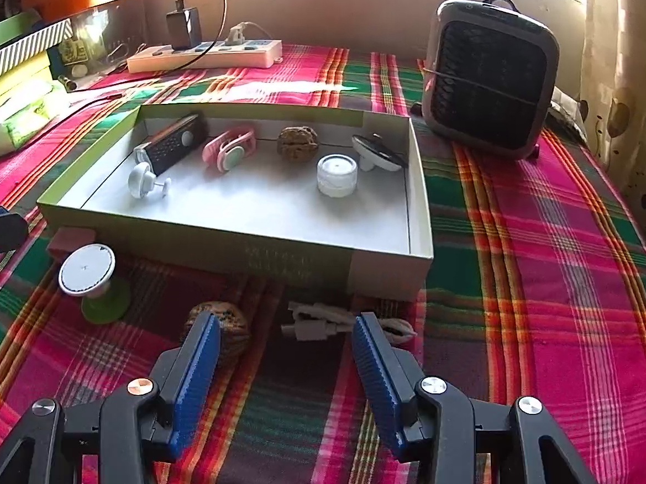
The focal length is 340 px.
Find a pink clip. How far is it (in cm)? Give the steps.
Position in the image: (237, 142)
Endpoints: (206, 164), (254, 134)
Span in the image = √((254 - 206)² + (164 - 134)²) = 57 px
Real span ≈ 4.4 cm
Distance = focal length × real span / span in the image = 340 × 4.4 / 57 = 26.2 cm
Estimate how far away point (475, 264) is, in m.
0.183
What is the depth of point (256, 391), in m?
0.140
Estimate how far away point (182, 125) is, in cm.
25.9
